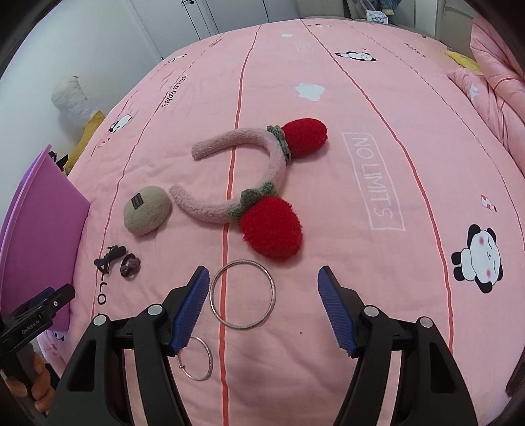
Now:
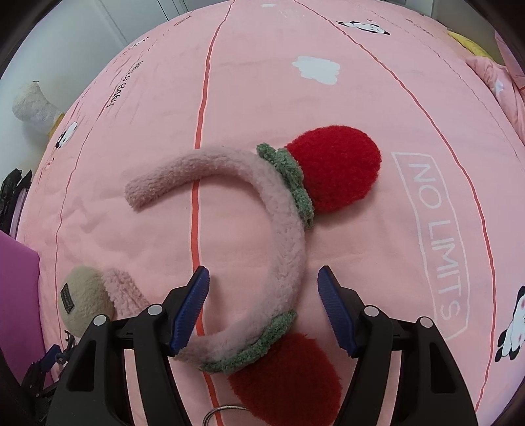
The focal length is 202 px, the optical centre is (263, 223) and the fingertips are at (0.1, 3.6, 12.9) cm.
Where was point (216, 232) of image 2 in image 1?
[243, 166]
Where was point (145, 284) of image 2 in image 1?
[197, 194]
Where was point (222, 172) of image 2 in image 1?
[249, 140]
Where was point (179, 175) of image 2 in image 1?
[227, 141]
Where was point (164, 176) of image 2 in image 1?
[218, 140]
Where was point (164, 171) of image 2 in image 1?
[218, 138]
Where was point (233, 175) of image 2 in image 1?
[255, 141]
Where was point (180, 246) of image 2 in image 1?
[223, 174]
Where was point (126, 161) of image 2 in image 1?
[187, 137]
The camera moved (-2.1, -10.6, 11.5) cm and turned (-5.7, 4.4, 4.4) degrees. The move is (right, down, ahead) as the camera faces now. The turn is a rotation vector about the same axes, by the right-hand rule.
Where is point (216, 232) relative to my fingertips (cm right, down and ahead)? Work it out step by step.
In image 1: (243, 166)
Lens distortion: small
Corrected for the turn = (243, 166) rotated by (5.7, -4.4, -4.4) degrees = (221, 145)
Disparity in y = 145 - 232 = -87 px
Pixels from centre = 145 - 223 = -78 px
Depth = (focal length · move down - pixels from centre · move ahead) / disparity = (202 · (-10.6) - (-78) · 11.5) / (-87) = (-2141.2 - (-897)) / (-87) = -1244.2 / (-87) = 14.3 cm
Right of the camera = (x - centre x) · depth / focal length = (216 - 263) · 14.3 / 202 = -3.3 cm
Down from the camera = (y - centre y) · depth / focal length = (232 - 223) · 14.3 / 202 = 0.6 cm
From the fingertips = (right, down, depth) - fingertips = (-3.3, 0.6, 14.3) - (0.1, 3.6, 12.9) = (-3.4, -3.0, 1.4) cm
Would closing now pinch that exact spot? no
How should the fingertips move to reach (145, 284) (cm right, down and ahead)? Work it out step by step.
In image 1: (197, 194)
Lens distortion: too large to triangulate
Depth ≈ 13.4 cm
Right of the camera ≈ -9.3 cm
Down from the camera ≈ 4.7 cm
From the fingertips = (right, down, depth) - fingertips = (-9.3, 4.7, 13.4) - (0.1, 3.6, 12.9) = (-9.4, 1.1, 0.5) cm
Would closing now pinch that exact spot? no
